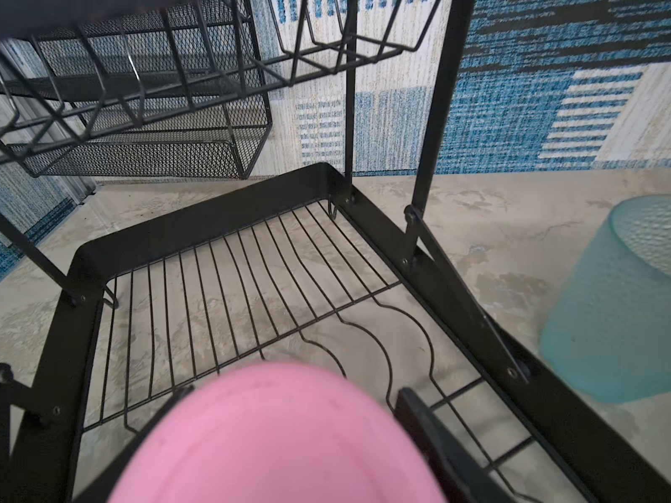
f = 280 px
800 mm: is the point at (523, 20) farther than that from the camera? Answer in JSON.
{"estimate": false}
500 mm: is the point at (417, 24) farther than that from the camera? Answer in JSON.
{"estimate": false}
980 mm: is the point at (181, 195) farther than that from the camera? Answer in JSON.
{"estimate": false}
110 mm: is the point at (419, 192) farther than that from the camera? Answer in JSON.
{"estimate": true}
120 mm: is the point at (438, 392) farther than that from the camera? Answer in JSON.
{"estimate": true}
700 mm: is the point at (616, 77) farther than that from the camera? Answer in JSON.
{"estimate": false}
